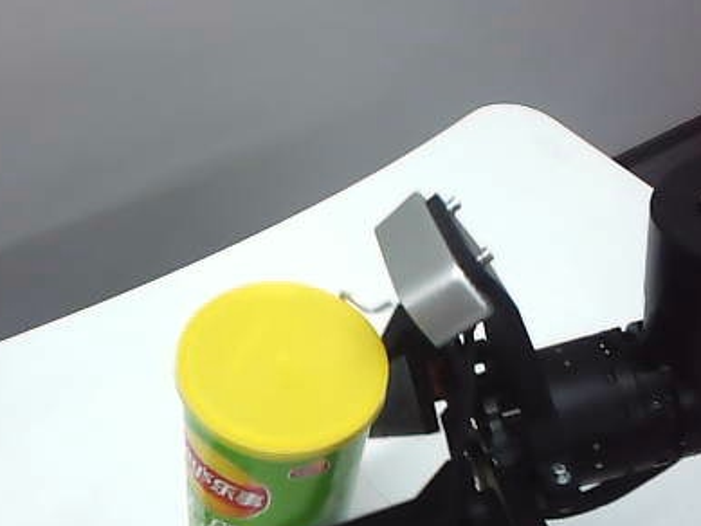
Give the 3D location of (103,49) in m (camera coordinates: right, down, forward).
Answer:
(-0.244, -0.211, 0.824)

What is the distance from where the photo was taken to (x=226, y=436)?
24.3cm

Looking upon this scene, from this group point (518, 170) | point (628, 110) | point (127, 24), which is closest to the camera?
point (518, 170)

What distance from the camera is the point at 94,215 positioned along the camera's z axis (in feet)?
3.115

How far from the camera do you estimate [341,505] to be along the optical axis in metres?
0.289

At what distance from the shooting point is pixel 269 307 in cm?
27.9

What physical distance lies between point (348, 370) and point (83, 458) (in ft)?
0.851

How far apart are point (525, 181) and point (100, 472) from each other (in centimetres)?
41.3

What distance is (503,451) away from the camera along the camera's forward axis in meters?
0.290

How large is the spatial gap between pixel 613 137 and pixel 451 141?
106.5 cm

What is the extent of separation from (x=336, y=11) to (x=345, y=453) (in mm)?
812

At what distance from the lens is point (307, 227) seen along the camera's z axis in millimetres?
618

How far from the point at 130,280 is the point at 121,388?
0.572 m

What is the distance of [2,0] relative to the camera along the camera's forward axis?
731 mm

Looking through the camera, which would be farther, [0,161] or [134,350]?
[0,161]

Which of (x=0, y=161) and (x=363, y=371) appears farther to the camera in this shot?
(x=0, y=161)

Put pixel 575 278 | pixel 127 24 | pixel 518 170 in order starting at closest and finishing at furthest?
pixel 575 278, pixel 518 170, pixel 127 24

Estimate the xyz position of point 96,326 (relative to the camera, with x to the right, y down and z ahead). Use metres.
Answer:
(-0.166, 0.042, 0.529)

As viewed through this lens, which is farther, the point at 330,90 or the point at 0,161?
the point at 330,90

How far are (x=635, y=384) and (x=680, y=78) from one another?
1.564 m

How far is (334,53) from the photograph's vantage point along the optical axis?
102.7 cm

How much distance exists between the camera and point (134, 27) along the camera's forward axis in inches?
32.67

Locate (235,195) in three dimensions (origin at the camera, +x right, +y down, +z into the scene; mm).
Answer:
(-151, -88, 1075)
